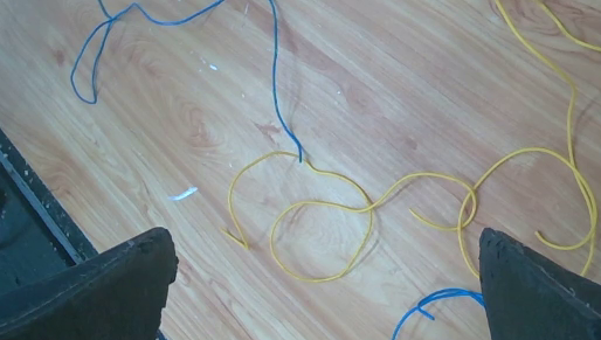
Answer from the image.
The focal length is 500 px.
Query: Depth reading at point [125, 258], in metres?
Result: 0.121 meters.
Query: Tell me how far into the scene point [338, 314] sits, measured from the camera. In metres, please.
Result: 0.345 meters.
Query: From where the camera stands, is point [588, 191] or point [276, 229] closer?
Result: Point [588, 191].
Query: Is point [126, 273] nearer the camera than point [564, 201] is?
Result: Yes.
